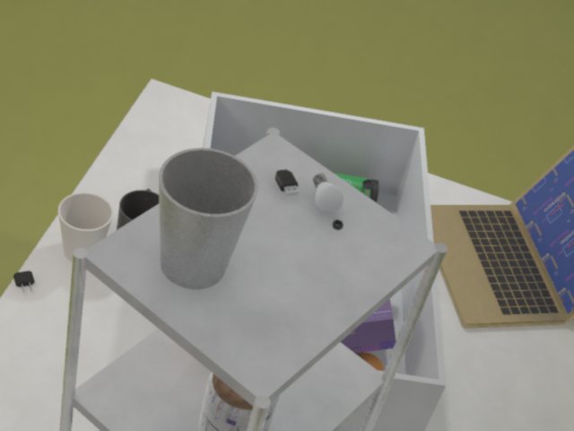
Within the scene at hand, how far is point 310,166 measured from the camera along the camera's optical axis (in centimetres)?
116.0

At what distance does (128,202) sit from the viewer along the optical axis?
1.896 meters

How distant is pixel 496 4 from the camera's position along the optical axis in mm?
3949

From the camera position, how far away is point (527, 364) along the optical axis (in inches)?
75.56

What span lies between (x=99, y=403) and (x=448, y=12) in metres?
2.945

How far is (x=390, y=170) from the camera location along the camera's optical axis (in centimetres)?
212.3

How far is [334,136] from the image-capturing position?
2.069 meters

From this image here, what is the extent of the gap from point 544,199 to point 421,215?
0.338 meters

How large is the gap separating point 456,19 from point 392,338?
7.579 feet

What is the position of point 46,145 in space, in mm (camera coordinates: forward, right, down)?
(2984, -652, -188)

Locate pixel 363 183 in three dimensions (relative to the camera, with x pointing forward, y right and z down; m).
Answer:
(2.061, 0.143, -0.060)

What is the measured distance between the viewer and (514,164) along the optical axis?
331.0 cm

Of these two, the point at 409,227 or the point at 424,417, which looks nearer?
the point at 409,227

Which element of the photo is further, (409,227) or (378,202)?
(378,202)

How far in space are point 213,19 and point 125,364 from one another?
8.149 feet

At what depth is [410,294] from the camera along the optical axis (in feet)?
6.260

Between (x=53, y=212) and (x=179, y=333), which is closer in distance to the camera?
(x=179, y=333)

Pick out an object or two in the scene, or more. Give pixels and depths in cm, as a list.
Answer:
- bulb (326, 194): 109.5 cm
